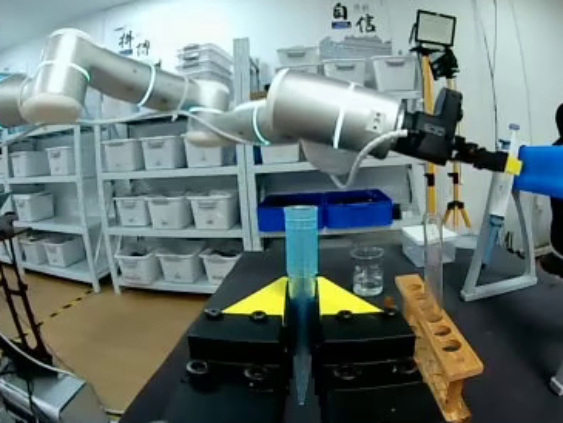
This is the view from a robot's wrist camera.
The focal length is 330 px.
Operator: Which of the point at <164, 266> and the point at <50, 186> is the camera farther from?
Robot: the point at <50, 186>
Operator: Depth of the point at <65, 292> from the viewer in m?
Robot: 2.29 m
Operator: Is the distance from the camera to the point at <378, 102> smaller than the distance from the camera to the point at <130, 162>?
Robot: yes
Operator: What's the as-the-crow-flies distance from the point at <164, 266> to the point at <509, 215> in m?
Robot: 2.89 m
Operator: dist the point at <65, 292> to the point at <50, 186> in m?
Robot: 1.29 m
